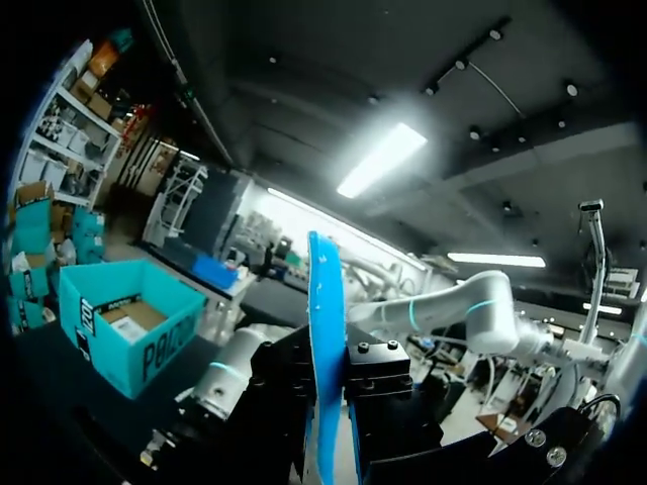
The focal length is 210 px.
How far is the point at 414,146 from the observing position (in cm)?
165.1

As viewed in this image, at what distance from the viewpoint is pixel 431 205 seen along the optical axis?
3462 millimetres

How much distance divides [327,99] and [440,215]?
281.5 cm

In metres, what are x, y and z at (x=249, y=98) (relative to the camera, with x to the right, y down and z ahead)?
(-1.304, -2.438, 2.660)

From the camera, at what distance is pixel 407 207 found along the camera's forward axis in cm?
396.9

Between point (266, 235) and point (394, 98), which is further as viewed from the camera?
point (266, 235)

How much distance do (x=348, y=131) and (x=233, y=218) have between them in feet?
6.509

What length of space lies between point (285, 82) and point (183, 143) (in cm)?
302.5

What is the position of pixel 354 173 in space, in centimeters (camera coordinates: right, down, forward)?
(31.0, -94.3, 255.1)

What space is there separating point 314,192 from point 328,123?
82.22 inches

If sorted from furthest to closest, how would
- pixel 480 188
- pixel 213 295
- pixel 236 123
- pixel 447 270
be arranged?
pixel 447 270, pixel 236 123, pixel 480 188, pixel 213 295

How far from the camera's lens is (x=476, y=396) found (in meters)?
2.280

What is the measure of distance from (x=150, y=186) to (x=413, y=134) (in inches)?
189.91

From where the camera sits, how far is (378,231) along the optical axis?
485.3 cm

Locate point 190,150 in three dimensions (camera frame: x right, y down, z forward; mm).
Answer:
(-3153, -2239, 3718)

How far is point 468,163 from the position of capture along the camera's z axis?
198.4 centimetres

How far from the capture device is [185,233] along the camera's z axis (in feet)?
5.183

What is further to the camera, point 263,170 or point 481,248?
point 263,170

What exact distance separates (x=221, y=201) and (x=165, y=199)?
3.051m

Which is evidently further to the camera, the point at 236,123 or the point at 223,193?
the point at 236,123

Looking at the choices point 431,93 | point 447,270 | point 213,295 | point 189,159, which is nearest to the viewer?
point 213,295

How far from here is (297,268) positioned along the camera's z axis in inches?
169.81

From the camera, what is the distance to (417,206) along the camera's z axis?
3754mm
